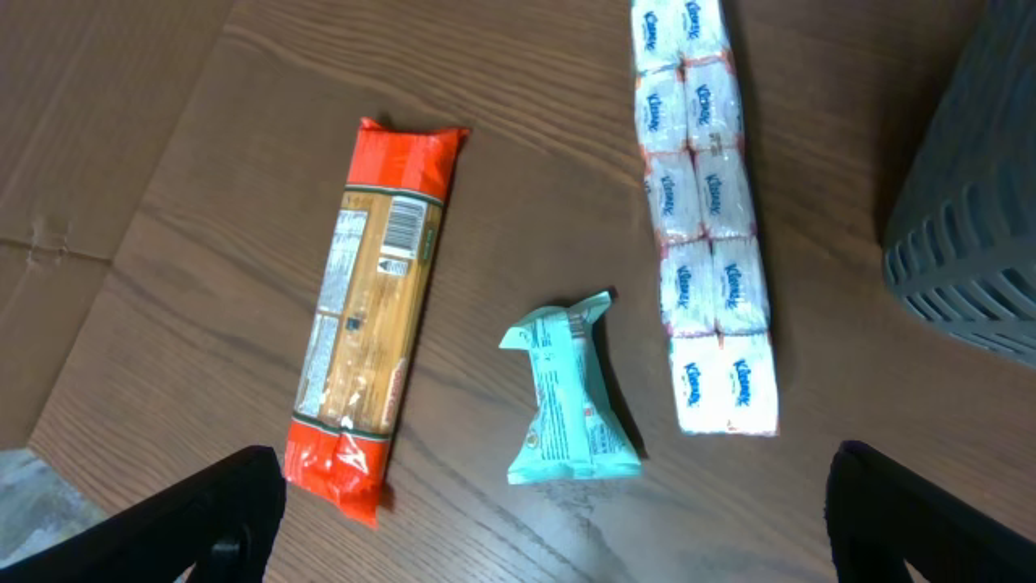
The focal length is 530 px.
Q: how wide would u say the orange pasta packet at pixel column 371, row 308 is
Roughly is fine. Reply in plain English.
A: For the orange pasta packet at pixel column 371, row 308, the width is 8 centimetres.
Q: What is the longest dimension of the orange pasta packet at pixel column 371, row 308? Roughly is fine. Reply in plain English.
A: The maximum extent of the orange pasta packet at pixel column 371, row 308 is roughly 28 centimetres.
Q: Kindly provide the distance between the orange pasta packet at pixel column 371, row 308 and the teal packet at pixel column 565, row 397. Roughly is fine. Reply in plain English.
A: distance from the orange pasta packet at pixel column 371, row 308 to the teal packet at pixel column 565, row 397 is roughly 16 centimetres
Q: what depth is the orange pasta packet at pixel column 371, row 308 at
Roughly is fine. Reply in plain English.
A: By my estimate, the orange pasta packet at pixel column 371, row 308 is 39 centimetres from the camera.
